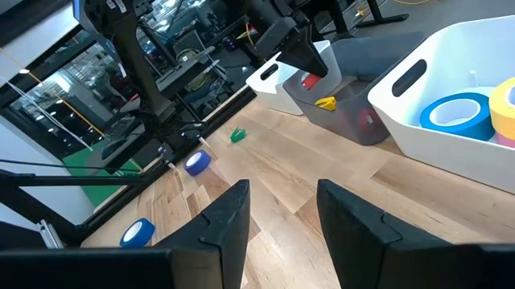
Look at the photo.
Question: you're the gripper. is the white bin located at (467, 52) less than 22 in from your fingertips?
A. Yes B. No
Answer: A.

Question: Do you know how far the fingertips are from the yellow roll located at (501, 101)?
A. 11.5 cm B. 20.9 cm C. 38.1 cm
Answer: B.

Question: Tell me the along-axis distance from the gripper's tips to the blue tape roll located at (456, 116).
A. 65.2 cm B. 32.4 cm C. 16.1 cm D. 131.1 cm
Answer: C.

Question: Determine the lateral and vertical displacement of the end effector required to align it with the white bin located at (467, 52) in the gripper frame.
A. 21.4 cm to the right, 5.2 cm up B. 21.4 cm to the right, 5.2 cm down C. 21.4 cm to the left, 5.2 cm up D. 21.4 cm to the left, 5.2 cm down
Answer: A.

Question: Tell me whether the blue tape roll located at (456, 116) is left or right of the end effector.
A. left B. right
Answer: B.

